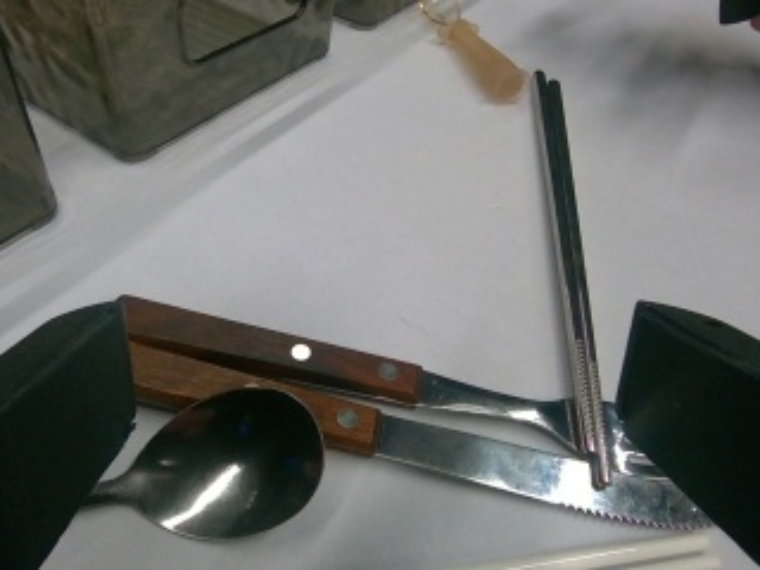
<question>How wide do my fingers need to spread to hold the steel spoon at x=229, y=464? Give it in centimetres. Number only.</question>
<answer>4.5</answer>
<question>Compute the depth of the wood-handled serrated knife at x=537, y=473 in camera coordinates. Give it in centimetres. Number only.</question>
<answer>14.4</answer>
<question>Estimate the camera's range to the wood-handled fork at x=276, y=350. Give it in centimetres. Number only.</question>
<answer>15.5</answer>
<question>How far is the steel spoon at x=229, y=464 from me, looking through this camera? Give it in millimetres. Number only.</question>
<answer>130</answer>
